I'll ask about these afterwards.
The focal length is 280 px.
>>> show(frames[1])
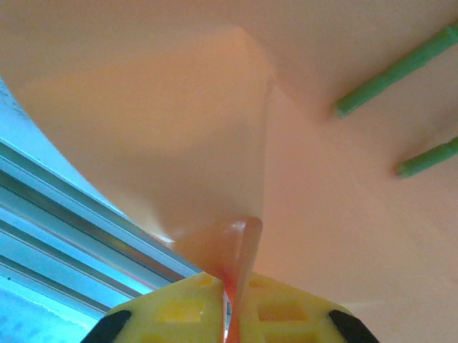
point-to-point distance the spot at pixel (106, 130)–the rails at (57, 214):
7.3 cm
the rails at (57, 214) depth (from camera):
14.3 cm
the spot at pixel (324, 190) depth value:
10.9 cm
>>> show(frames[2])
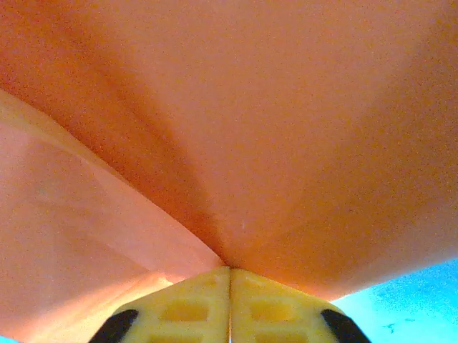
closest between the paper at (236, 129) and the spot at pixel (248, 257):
the paper at (236, 129)
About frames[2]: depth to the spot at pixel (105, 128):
7.2 cm
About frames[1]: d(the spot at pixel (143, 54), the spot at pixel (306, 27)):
4.9 cm
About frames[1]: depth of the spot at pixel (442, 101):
8.6 cm
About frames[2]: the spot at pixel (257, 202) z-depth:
7.1 cm
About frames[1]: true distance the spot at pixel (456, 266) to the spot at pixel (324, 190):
7.6 cm
